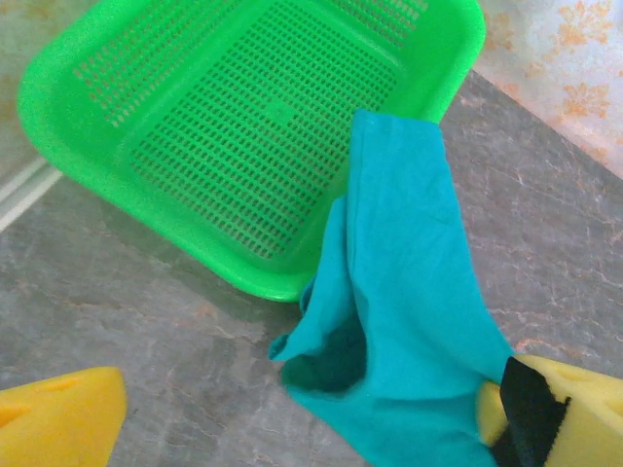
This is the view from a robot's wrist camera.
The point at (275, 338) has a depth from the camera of 335 mm.
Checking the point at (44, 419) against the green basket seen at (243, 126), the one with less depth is the point at (44, 419).
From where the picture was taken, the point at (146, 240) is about 336 mm away.
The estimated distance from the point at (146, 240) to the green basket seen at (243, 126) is 145 mm.
